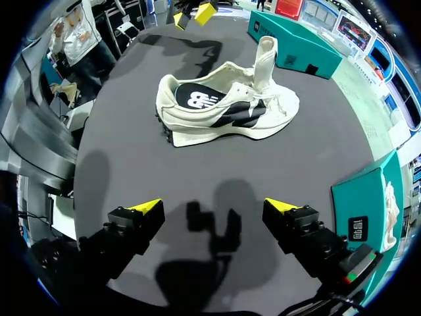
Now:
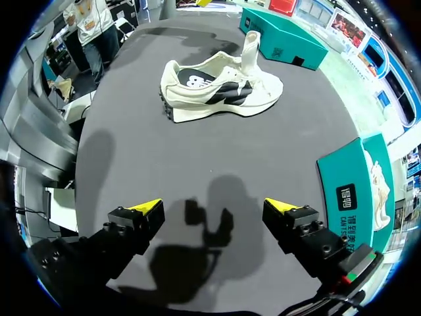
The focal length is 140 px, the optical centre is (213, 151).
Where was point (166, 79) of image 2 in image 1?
[161, 100]
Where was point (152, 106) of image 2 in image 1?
[149, 127]
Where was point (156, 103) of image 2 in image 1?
[154, 123]
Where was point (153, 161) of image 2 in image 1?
[152, 191]
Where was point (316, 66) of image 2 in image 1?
[329, 74]
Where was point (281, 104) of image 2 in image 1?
[296, 122]
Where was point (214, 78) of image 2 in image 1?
[220, 93]
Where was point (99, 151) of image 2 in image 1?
[95, 173]
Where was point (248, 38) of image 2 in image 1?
[262, 45]
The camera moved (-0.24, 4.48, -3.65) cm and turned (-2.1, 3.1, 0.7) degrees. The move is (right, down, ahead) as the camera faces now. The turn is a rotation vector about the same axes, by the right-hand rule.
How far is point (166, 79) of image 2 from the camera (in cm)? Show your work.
Same point in image 1: (161, 100)
Lens distortion: too large to triangulate
Depth ≈ 20.7 cm
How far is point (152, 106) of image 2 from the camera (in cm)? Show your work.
Same point in image 1: (149, 127)
Lens distortion: too large to triangulate
Depth ≈ 30.0 cm
